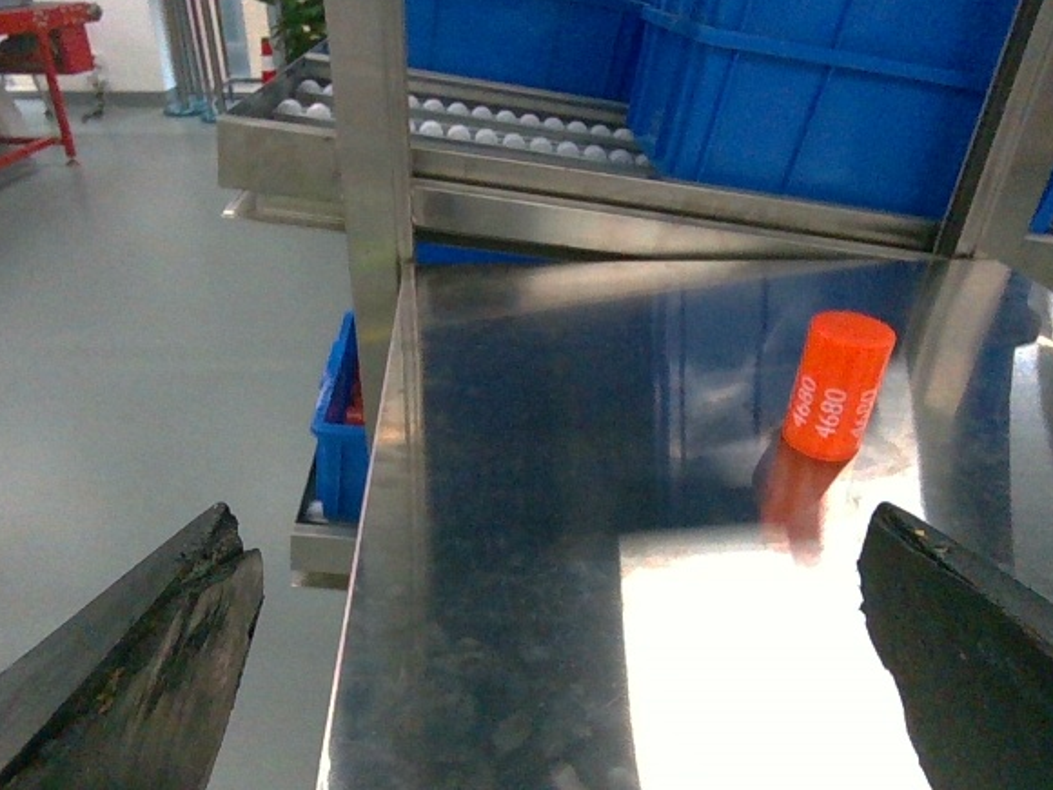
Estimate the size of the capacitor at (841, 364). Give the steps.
Actual size ~ 9.4 cm
Opposite edges: (811, 458), (859, 313)
Size in pixels = sqrt((859 - 811)**2 + (458 - 313)**2) = 153 px
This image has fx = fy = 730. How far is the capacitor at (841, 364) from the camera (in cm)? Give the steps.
Distance from the camera = focal length * actual size / size in pixels = 730 * 9.4 / 153 = 44.8 cm
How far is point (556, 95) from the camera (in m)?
1.156
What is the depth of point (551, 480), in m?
0.440
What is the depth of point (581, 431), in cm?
48.5
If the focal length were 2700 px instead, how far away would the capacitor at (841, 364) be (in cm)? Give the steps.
Distance from the camera = focal length * actual size / size in pixels = 2700 * 9.4 / 153 = 165.9 cm
